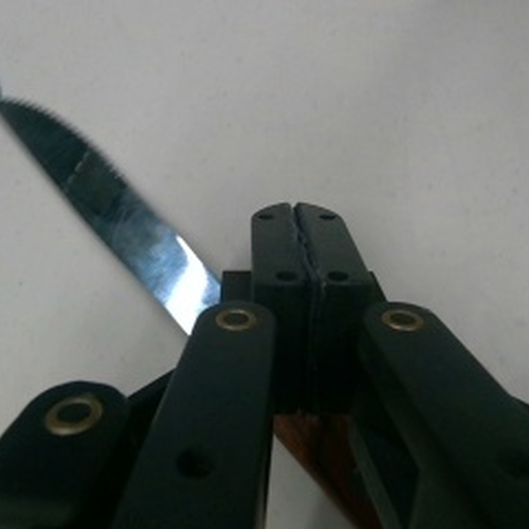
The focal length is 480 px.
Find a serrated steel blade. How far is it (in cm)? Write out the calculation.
Pixel: (144, 243)
Edges: (86, 222), (127, 184)
Apparent size = √((127 − 86)² + (222 − 184)²) = 56 px
True size ≈ 1.4 cm
Depth = focal length × true size / apparent size = 480 × 1.4 / 56 = 12.0 cm
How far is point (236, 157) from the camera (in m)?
0.123
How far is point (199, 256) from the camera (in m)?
0.116
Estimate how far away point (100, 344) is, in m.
0.113
